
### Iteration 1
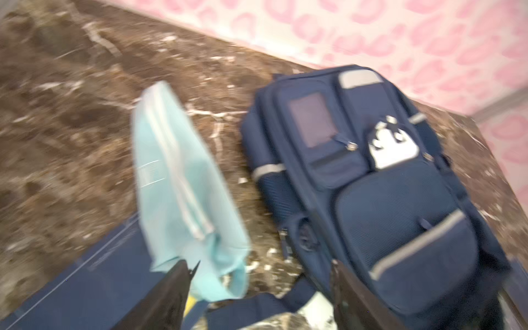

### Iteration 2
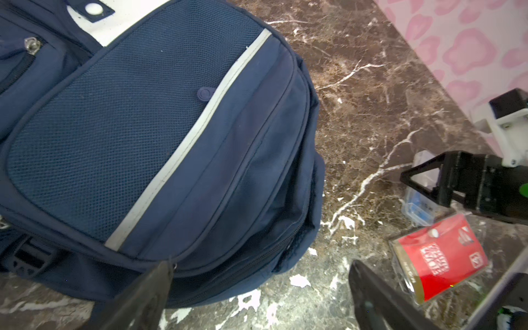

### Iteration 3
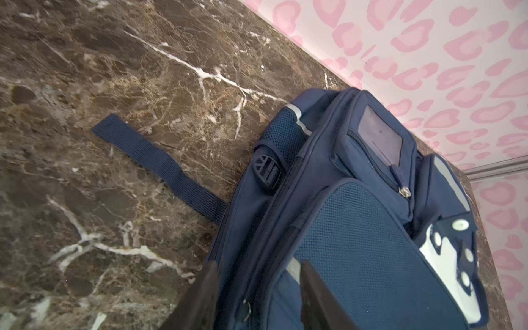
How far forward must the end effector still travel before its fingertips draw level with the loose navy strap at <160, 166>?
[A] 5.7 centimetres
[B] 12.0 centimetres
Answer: B
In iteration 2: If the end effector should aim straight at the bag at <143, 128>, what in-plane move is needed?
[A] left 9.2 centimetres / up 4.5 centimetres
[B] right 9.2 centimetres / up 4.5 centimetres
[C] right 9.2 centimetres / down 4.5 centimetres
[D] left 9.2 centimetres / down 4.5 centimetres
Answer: A
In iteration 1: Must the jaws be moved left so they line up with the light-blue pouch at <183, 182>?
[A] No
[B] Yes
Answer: B
